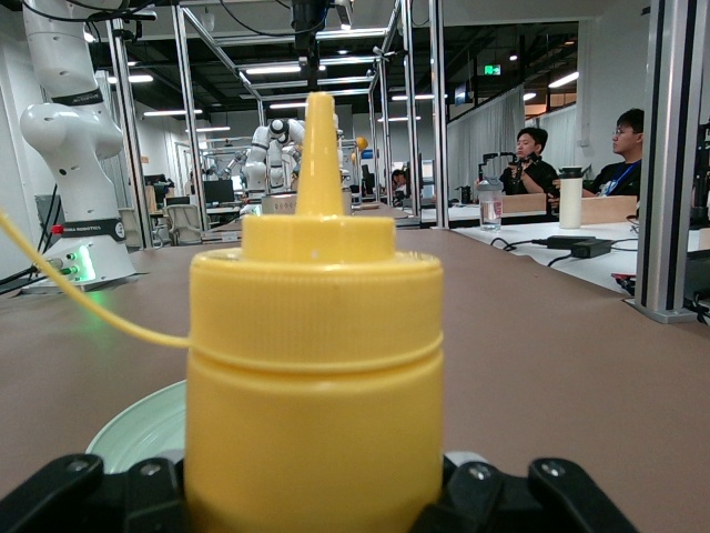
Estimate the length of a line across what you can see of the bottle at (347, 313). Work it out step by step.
Physical span ~ 5.4 cm
Edge pixels: (191, 312), (439, 315)
Apparent span = sqrt((439 - 191)**2 + (315 - 312)**2) = 248 px
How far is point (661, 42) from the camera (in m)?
0.486
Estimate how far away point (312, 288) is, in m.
0.081
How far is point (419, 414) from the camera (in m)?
0.092
